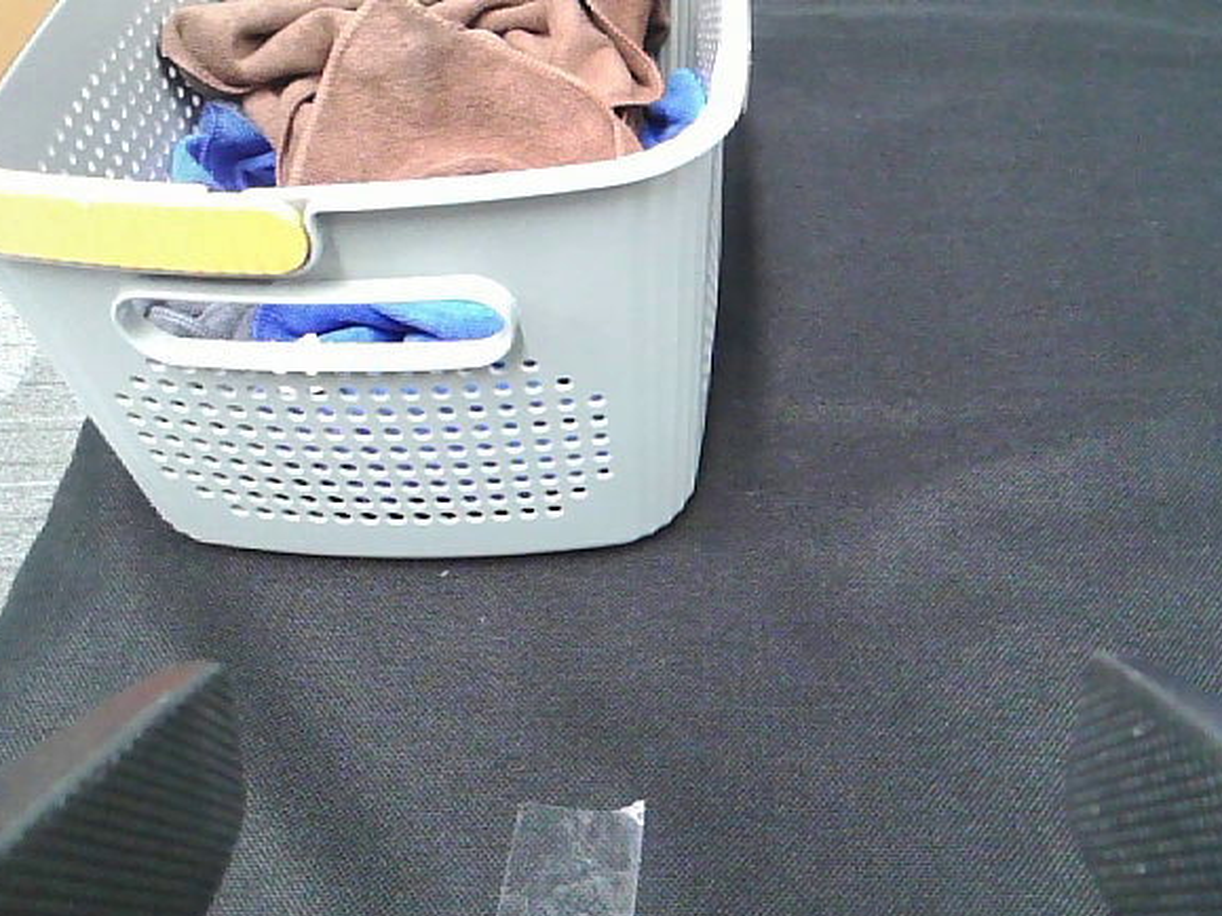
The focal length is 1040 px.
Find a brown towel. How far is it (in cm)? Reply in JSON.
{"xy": [408, 85], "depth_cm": 45.2}
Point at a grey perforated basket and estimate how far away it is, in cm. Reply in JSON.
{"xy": [408, 444], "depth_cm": 36.4}
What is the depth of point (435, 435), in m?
0.360
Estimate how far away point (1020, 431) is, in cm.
46.9
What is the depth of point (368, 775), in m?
0.372
